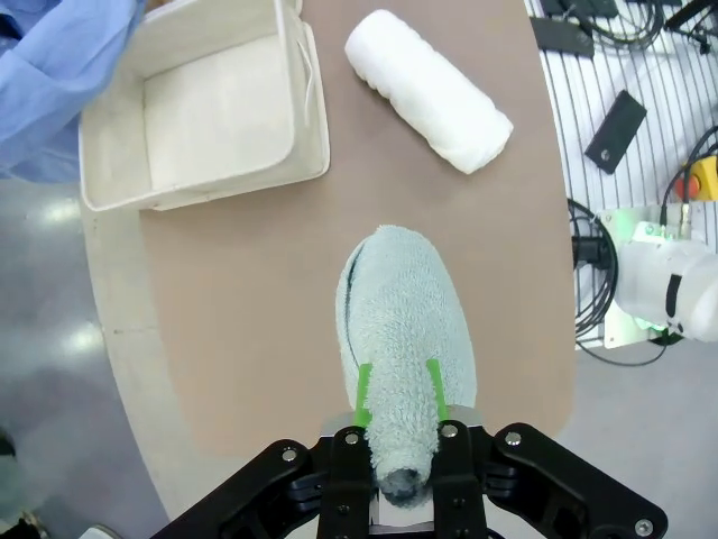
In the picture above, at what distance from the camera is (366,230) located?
1.667 feet

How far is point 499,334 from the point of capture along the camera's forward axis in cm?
50.5

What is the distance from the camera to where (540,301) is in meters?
0.490

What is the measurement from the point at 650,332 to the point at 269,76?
742 millimetres

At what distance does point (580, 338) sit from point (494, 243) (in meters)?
0.283

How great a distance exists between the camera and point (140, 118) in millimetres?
508

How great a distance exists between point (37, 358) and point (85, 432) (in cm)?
51.7

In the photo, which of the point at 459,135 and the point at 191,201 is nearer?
the point at 459,135

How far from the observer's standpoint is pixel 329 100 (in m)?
0.488

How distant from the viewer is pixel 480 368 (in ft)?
1.693

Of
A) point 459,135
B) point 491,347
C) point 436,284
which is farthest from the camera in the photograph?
point 491,347

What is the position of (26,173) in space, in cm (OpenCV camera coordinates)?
(-51.4, -15.7, 46.7)

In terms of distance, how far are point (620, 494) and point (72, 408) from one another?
2.510 metres

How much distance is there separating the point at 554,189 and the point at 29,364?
2679 millimetres

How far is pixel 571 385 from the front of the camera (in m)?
0.500

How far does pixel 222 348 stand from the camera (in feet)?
1.850

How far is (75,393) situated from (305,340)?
6.562ft

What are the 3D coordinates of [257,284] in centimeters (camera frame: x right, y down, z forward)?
(-13.6, 1.3, 54.0)

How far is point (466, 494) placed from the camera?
8.0 cm

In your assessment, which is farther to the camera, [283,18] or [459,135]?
[459,135]

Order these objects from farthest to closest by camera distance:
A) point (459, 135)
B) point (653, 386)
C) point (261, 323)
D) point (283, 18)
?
point (653, 386), point (261, 323), point (459, 135), point (283, 18)

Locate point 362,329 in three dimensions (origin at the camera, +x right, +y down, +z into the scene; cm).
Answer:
(0.2, 2.1, 15.9)

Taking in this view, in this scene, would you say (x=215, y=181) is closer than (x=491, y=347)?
Yes
